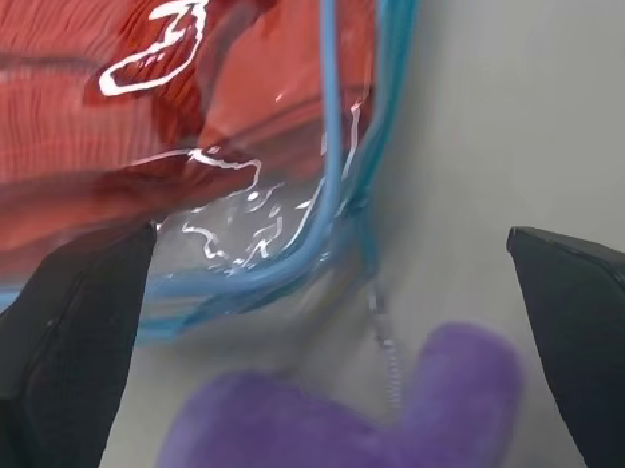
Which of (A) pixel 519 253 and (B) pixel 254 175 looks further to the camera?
(B) pixel 254 175

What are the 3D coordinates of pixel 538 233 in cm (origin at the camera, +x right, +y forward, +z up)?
(4.2, 9.8, 0.0)

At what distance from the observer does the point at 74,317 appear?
2.60 inches

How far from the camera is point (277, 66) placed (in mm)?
136

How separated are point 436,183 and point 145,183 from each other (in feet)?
0.28

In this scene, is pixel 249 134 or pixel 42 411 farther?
pixel 249 134

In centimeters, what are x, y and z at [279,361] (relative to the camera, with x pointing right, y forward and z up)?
(-1.0, 16.1, -3.9)

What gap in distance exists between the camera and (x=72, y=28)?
0.473ft

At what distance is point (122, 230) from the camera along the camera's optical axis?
8.8cm

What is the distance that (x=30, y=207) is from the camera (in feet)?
0.49

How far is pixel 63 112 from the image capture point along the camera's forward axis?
0.14 m

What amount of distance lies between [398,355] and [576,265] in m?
0.08

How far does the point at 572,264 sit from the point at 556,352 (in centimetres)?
1.6

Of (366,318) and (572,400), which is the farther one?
(366,318)

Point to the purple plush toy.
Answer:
(340, 456)

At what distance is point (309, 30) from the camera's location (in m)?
0.14

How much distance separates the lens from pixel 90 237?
8.2 centimetres
